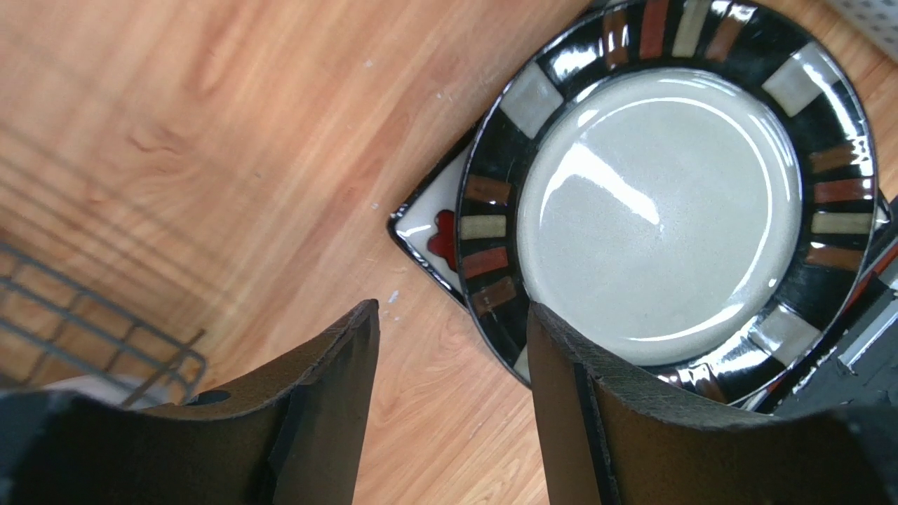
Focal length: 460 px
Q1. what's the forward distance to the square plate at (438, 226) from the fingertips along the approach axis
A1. 8.8 centimeters

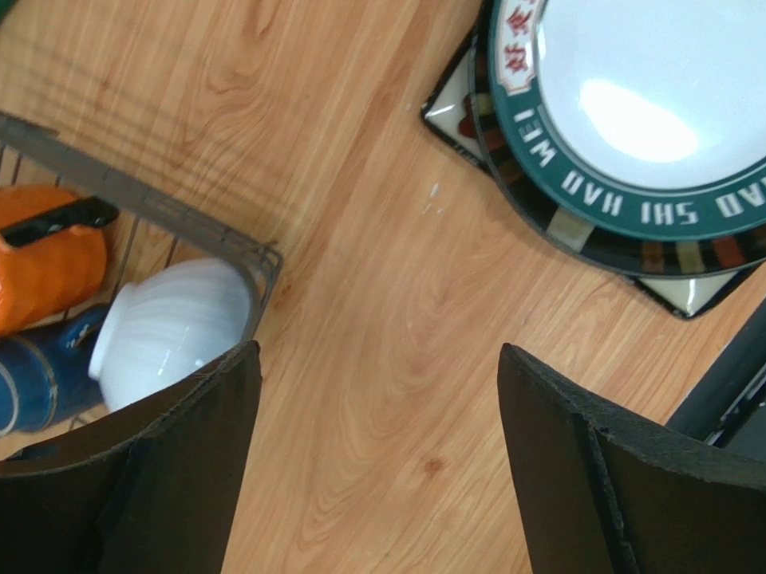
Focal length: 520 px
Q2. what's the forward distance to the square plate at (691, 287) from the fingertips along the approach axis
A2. 11.8 centimeters

